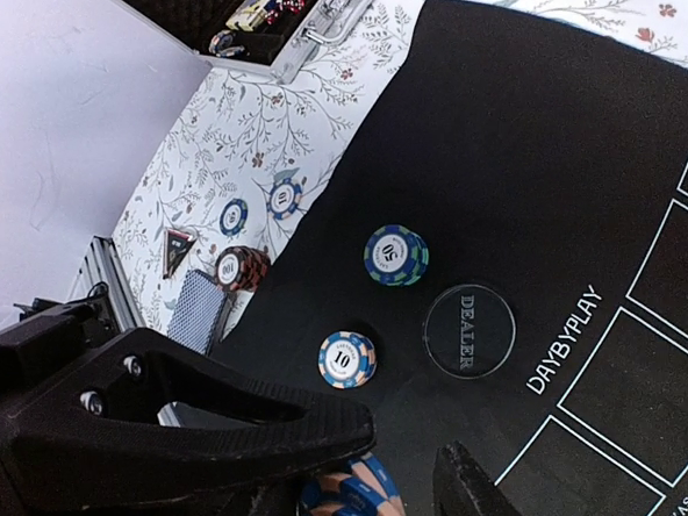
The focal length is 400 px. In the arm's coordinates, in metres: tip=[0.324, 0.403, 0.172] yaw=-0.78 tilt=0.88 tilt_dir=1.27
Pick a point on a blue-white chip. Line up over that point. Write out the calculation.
Blue-white chip: pixel (235, 213)
Going straight down, the gripper lands at: (365, 461)
Gap right in the picture ≈ -0.232 m
Gap up in the picture ≈ 0.187 m
Picture right, in the arm's axes = (cos(yaw), sin(yaw)) = (cos(-0.78), sin(-0.78)) = (0.711, -0.703)
Picture up, in the arm's axes = (-sin(yaw), cos(yaw)) = (0.703, 0.711)
Move = gap right × picture right + gap up × picture up = -0.232 × (0.711, -0.703) + 0.187 × (0.703, 0.711) = (-0.033, 0.296) m
Goal = tip + move = (0.324, 0.403) + (-0.033, 0.296) = (0.291, 0.699) m
Distance to move = √((-0.033)² + 0.296²) = 0.298 m
Lined up already (within 0.02 m)? 0.298 ≥ 0.02, so no
